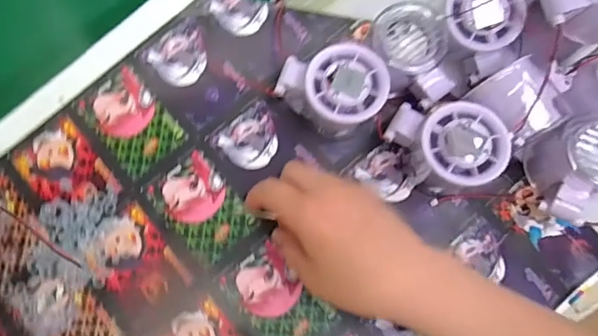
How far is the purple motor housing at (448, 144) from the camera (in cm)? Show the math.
Edge pixels: (384, 138), (512, 138)
Real size ~ 9.6 cm
Size in the image = 512 - 384 = 128 px
Focal length ~ 460 px
Distance = focal length * real size / size in the image = 460 * 9.6 / 128 = 34.5 cm
